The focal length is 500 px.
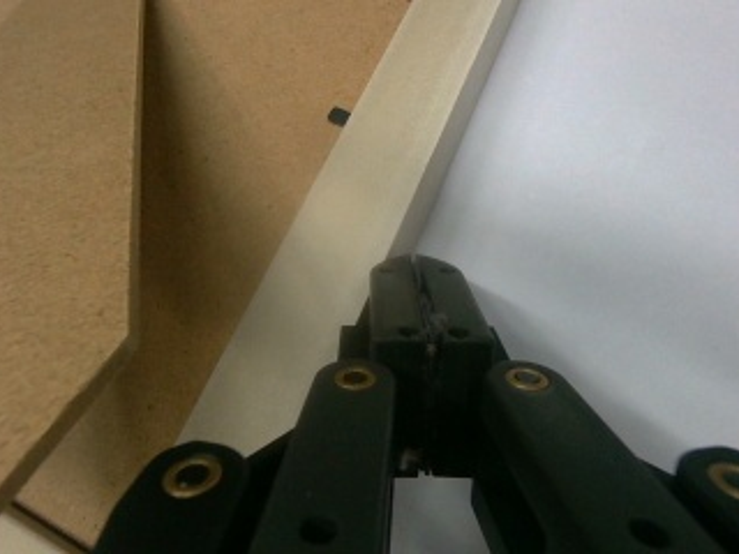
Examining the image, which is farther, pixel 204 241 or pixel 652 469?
pixel 204 241

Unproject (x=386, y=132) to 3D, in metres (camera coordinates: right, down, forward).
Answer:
(0.005, -0.045, 0.155)

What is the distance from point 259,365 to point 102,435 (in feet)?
0.176

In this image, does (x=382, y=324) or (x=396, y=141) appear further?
(x=396, y=141)

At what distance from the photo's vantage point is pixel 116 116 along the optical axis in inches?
6.35

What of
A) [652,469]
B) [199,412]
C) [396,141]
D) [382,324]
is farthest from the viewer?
[396,141]

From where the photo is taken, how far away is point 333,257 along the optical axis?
0.136 metres

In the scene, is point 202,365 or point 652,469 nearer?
point 652,469

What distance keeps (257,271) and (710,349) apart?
123 millimetres

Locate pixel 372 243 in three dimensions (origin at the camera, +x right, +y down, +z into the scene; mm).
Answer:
(1, -9, 133)

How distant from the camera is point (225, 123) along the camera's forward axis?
0.594 ft

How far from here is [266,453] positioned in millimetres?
66

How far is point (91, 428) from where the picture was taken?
14.1 cm

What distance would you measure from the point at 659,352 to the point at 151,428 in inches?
5.19

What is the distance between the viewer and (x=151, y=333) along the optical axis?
15.6 cm

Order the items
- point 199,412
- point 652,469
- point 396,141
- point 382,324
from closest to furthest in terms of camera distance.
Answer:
point 652,469 → point 382,324 → point 199,412 → point 396,141

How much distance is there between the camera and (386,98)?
16.3cm

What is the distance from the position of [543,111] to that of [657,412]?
91 mm

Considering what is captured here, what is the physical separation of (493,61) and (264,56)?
0.084 metres

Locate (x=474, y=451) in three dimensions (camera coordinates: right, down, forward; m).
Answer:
(0.017, 0.029, 0.083)

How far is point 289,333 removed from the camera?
0.417 ft

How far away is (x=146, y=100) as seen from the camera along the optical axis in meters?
0.193

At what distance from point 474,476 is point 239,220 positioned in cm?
11.5
